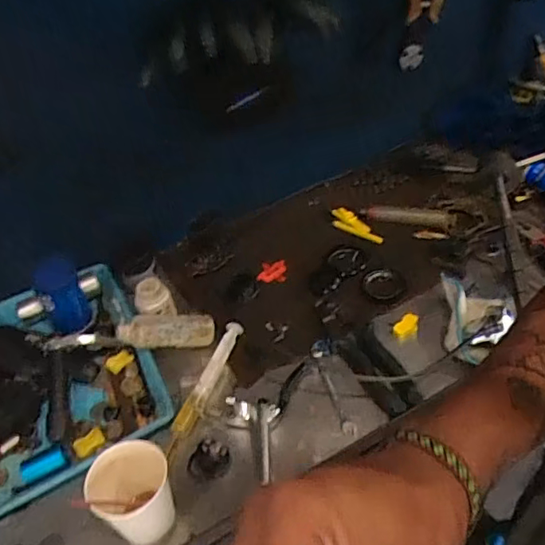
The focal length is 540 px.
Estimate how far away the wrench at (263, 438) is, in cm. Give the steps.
Opposite edges: (262, 401), (266, 485)
Physical span across the view ≈ 8.8 cm
Span in the image = √((266 − 262)² + (485 − 401)²) = 84 px
Distance from the camera = focal length × physical span ÷ span in the image = 540 × 8.8 ÷ 84 = 56.6 cm
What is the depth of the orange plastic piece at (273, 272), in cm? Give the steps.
Opposite edges: (256, 277), (286, 277)
Physical span across the view ≈ 4.2 cm
Span in the image = 286 − 256 = 30 px
Distance from the camera = focal length × physical span ÷ span in the image = 540 × 4.2 ÷ 30 = 75.6 cm
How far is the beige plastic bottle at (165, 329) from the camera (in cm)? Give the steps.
Opposite edges: (115, 332), (215, 331)
Physical span across the view ≈ 12.0 cm
Span in the image = √((215 − 115)² + (332 − 331)²) = 100 px
Distance from the camera = focal length × physical span ÷ span in the image = 540 × 12.0 ÷ 100 = 64.8 cm
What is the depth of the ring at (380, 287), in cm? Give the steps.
Opposite edges: (361, 285), (405, 285)
Physical span across the view ≈ 5.7 cm
Span in the image = 405 − 361 = 44 px
Distance from the camera = focal length × physical span ÷ span in the image = 540 × 5.7 ÷ 44 = 70.0 cm
